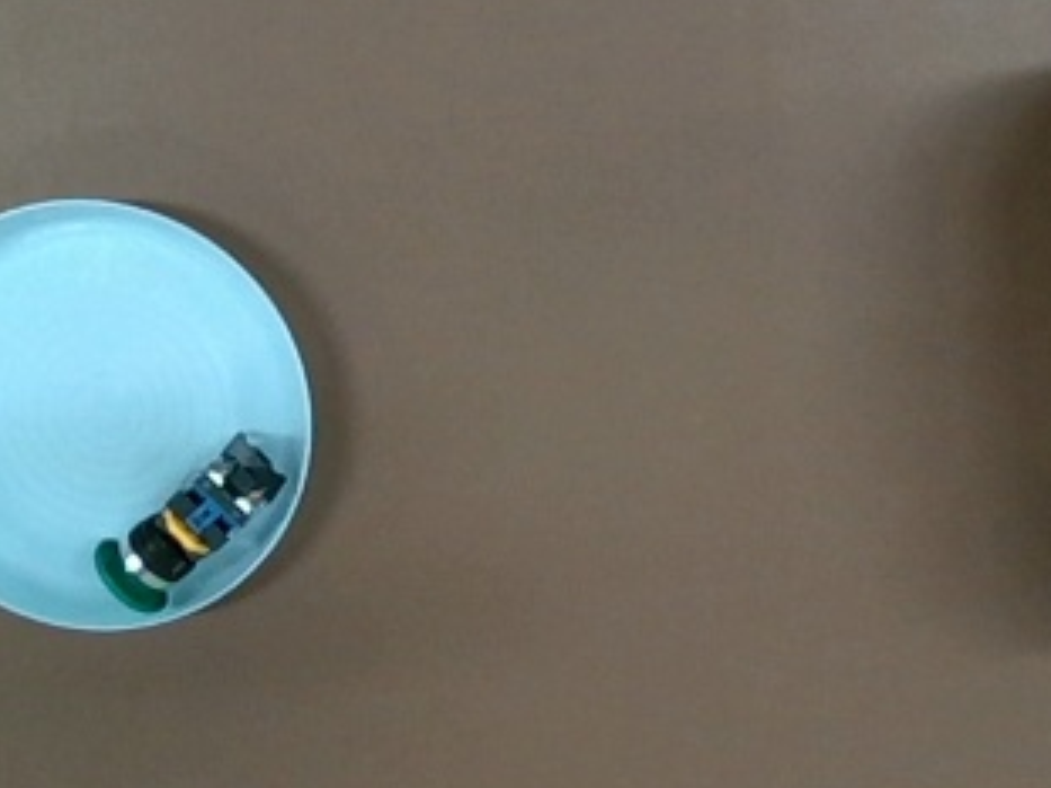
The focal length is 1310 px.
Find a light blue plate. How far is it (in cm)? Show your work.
Location: (72, 356)
Opposite edges: (92, 201), (92, 627)
Size in pixels = 627 - 201 = 426 px
Actual size ≈ 18.3 cm
Depth = focal length · actual size / size in pixels = 1310 · 18.3 / 426 = 56.3 cm
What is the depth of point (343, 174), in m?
0.554
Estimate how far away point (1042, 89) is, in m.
0.552
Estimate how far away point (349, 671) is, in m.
0.587
